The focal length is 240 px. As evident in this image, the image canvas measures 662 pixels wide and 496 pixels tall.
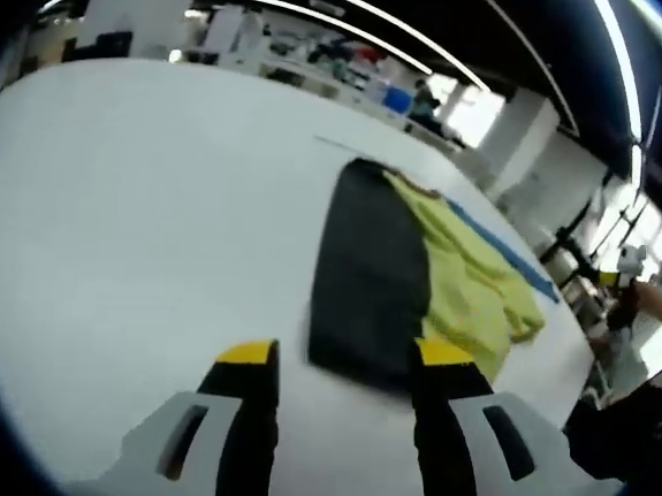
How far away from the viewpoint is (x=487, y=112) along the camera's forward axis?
365.5cm

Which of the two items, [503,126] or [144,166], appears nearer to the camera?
[144,166]

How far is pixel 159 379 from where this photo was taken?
8.7 cm

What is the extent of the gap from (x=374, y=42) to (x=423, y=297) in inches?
248.61

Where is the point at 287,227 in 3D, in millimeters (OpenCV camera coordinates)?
(-38, -18, 210)

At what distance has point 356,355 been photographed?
137mm

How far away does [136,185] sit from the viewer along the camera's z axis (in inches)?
6.37

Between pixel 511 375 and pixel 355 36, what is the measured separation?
630.9 cm

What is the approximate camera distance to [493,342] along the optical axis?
170 mm

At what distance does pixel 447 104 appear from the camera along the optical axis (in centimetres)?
458.3

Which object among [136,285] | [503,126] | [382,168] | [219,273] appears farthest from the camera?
[503,126]

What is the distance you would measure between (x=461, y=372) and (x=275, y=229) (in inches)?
6.74

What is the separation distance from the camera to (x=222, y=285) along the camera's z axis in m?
0.14

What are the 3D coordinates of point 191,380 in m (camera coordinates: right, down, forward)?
(-0.071, 0.067, 0.096)

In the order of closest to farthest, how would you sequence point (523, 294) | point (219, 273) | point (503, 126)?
point (219, 273), point (523, 294), point (503, 126)

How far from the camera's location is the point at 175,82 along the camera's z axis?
1.344 ft

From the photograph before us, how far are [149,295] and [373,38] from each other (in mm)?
6356

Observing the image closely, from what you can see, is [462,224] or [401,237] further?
[462,224]

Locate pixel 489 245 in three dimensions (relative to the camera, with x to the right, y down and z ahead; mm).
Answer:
(298, -2, 390)

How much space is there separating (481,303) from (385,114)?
7.793 ft

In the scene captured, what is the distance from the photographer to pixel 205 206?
18.5 centimetres

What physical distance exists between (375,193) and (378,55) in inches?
242.11

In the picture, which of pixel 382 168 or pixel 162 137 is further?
pixel 382 168
